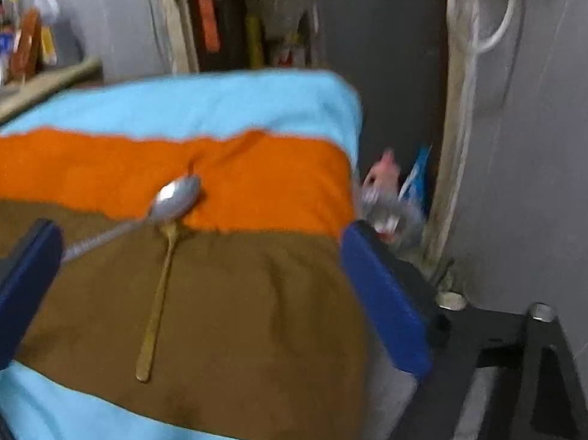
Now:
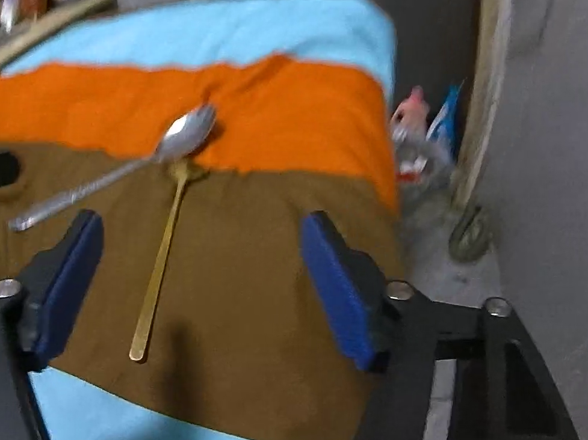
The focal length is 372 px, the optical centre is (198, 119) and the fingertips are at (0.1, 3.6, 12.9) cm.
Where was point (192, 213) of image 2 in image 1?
[183, 264]
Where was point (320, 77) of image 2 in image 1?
[292, 149]
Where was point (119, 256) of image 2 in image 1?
[121, 299]
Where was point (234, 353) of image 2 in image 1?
[225, 373]
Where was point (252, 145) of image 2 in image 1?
[232, 208]
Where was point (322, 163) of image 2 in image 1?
[294, 224]
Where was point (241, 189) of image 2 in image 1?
[223, 245]
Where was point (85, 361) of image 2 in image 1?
[95, 381]
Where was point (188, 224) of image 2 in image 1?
[180, 274]
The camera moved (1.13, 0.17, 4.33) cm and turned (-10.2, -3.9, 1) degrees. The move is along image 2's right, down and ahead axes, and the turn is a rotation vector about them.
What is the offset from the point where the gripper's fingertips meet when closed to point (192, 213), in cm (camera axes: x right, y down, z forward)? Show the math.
Same point in image 1: (183, 264)
Lens distortion: too large to triangulate
Depth by eye ≈ 20.9 cm
Right of the camera = (x - centre x) × depth / focal length = (192 - 198) × 20.9 / 372 = -0.3 cm
Down from the camera = (y - centre y) × depth / focal length = (213 - 119) × 20.9 / 372 = 5.3 cm
Offset = (right, down, depth) - fingertips = (-0.3, 5.3, 20.9) - (0.1, 3.6, 12.9) = (-0.4, 1.7, 8.0) cm
Is that point where the fingertips would close? no
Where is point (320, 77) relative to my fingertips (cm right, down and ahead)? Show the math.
Same point in image 1: (292, 149)
Lens distortion: small
Corrected for the turn = (292, 149) rotated by (10.2, 3.9, -1) degrees = (320, 81)
Parallax in y = 81 - 77 = 4 px, too small to triangulate
Depth by eye ≈ 31.6 cm
Right of the camera ≈ 10.9 cm
Down from the camera ≈ -3.7 cm
Offset = (right, down, depth) - fingertips = (10.9, -3.7, 31.6) - (0.1, 3.6, 12.9) = (10.8, -7.3, 18.7) cm
Is that point where the fingertips would close? no
